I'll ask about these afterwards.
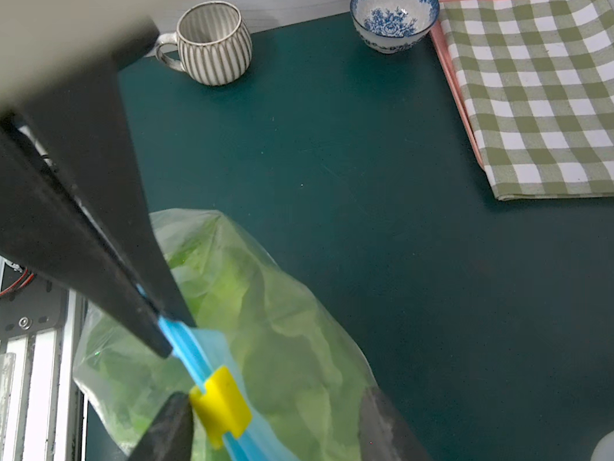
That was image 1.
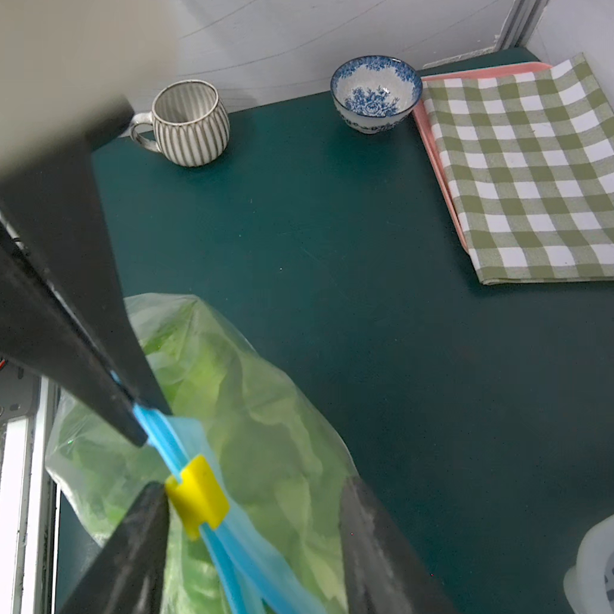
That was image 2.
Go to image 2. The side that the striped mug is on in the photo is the left.
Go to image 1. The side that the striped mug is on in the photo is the left.
